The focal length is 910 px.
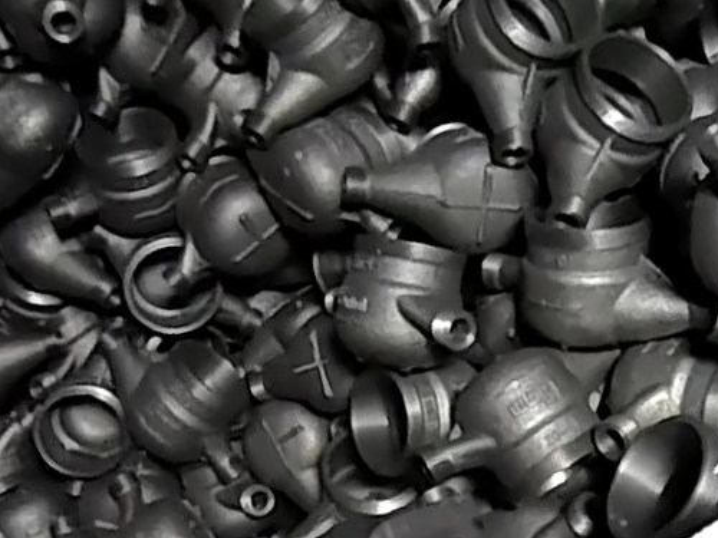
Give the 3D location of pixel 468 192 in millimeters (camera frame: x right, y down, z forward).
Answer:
(72, -49, 591)

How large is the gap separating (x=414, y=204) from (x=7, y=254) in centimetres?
41.1

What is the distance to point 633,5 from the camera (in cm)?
65.3

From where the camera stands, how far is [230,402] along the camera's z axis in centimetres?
75.6

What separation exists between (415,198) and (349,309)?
84 millimetres

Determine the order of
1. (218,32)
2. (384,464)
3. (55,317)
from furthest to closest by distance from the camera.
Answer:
(55,317)
(218,32)
(384,464)

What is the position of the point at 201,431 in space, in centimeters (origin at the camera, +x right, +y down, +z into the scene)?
(-12.5, 13.0, 72.8)

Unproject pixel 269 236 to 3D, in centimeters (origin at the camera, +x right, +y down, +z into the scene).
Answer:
(-6.7, -2.4, 69.3)

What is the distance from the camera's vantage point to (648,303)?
1.768 ft

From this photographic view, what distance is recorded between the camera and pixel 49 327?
0.852 m

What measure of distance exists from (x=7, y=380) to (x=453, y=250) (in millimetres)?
441

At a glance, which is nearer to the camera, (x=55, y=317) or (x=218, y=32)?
(x=218, y=32)

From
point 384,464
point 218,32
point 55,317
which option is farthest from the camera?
point 55,317

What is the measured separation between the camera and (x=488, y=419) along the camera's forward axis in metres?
0.556

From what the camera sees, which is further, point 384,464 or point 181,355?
point 181,355

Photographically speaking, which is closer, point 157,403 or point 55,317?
point 157,403

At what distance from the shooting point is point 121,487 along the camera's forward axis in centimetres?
75.1

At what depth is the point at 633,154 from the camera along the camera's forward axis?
1.835ft

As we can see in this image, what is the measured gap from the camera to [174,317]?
0.785m

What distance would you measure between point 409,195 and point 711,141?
0.208 metres

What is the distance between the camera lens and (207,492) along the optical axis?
2.526ft

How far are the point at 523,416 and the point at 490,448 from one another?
0.030 m

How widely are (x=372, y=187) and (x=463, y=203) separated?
6.2 centimetres
